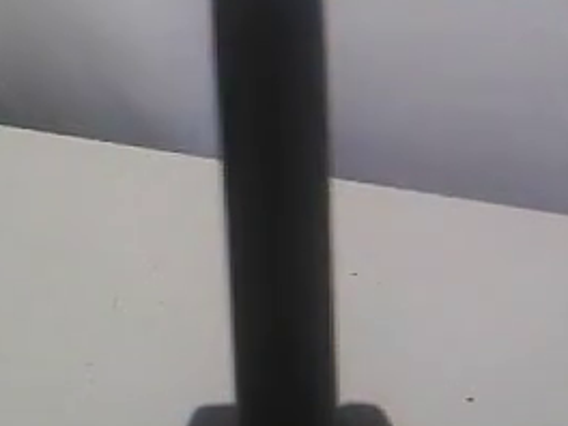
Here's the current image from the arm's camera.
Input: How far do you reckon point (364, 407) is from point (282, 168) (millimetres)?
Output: 488
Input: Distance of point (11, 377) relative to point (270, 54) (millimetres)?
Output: 663
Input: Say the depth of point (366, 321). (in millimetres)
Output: 615
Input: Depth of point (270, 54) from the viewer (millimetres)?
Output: 86
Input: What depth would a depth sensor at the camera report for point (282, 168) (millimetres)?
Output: 89
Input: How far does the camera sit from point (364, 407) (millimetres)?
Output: 564
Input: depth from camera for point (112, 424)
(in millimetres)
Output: 633
